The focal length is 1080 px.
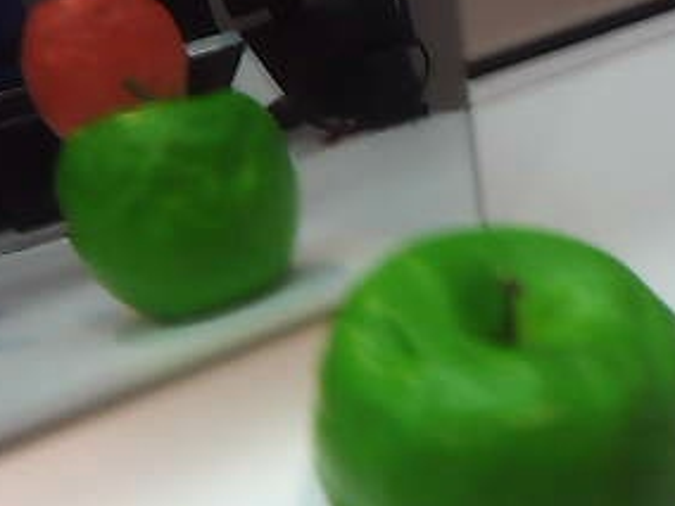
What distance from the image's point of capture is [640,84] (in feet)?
1.337

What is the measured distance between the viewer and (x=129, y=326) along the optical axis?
28.0 cm

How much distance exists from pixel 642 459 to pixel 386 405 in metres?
0.046

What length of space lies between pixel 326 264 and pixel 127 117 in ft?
0.240

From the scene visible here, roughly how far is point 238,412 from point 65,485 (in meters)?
0.047

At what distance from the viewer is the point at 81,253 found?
0.269 m

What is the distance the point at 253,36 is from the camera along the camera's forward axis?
0.275m

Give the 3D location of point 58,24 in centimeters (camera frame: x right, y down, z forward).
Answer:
(-6.4, -5.2, 25.1)

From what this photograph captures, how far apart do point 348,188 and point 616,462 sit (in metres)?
0.134

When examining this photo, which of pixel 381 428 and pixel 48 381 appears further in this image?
pixel 48 381

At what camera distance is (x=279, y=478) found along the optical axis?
0.263m

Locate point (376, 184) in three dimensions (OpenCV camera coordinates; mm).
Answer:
(11, -19, 305)

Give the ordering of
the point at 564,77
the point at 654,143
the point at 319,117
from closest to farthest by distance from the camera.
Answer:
the point at 319,117 → the point at 654,143 → the point at 564,77

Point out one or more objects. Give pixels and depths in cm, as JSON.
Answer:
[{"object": "apple", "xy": [512, 426], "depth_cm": 18.5}]

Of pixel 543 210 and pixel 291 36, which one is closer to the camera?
pixel 291 36

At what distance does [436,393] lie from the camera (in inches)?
7.49

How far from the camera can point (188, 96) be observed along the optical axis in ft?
0.890

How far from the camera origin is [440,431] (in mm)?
187
